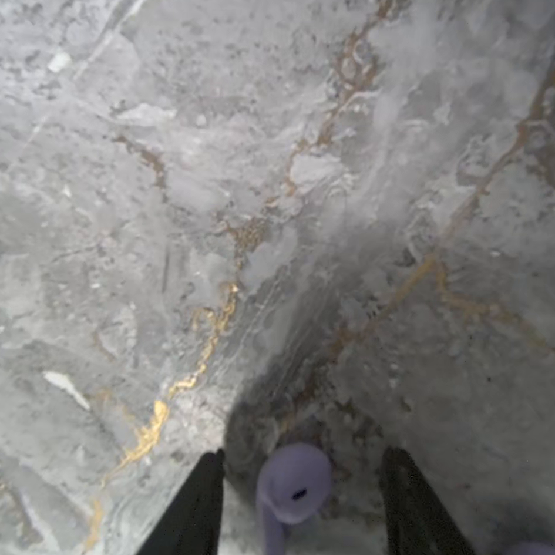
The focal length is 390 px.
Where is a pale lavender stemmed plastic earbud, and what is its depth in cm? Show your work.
Position in the image: (293, 484)
Opposite edges: (257, 489), (306, 519)
Span in the image = √((306 - 257)² + (519 - 489)²) = 57 px
Actual span ≈ 1.3 cm
Depth = focal length · actual span / span in the image = 390 · 1.3 / 57 = 8.9 cm
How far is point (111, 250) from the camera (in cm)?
10.1
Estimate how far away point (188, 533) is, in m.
0.07
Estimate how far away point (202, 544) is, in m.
0.08
